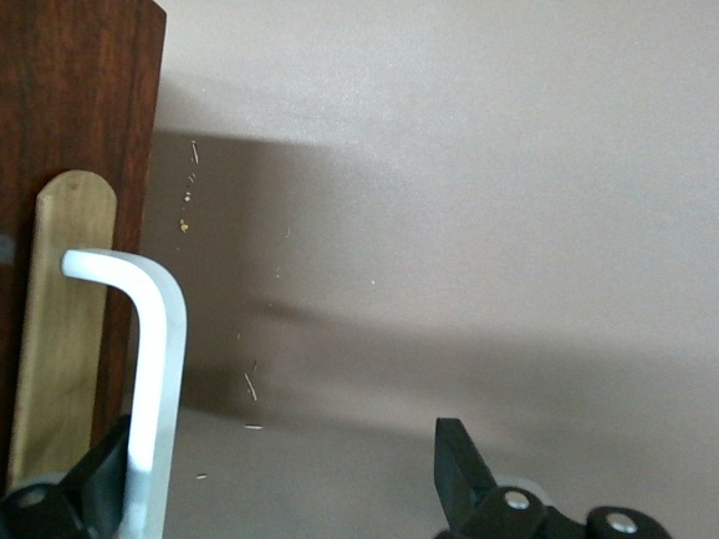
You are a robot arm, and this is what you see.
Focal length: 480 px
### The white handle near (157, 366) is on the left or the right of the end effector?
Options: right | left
left

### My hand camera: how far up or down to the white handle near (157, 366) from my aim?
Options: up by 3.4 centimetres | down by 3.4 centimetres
up by 3.4 centimetres

